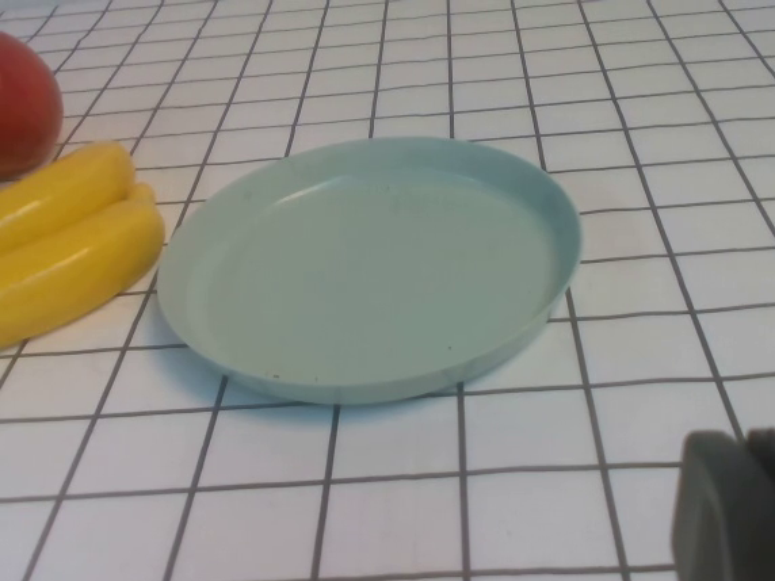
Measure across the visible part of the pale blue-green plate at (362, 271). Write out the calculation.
Real size ≈ 18.7 cm
Opposite edges: (159, 294), (578, 248)
Size in the image = √((578 − 159)² + (294 − 248)²) = 422 px
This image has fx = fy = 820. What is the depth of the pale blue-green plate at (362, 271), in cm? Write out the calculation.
Depth = focal length × real size ÷ size in the image = 820 × 18.7 ÷ 422 = 36.3 cm
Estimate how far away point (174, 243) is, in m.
0.392
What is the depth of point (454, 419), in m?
0.312
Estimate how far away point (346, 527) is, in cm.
27.9
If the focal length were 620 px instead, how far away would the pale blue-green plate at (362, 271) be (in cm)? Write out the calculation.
Depth = focal length × real size ÷ size in the image = 620 × 18.7 ÷ 422 = 27.5 cm
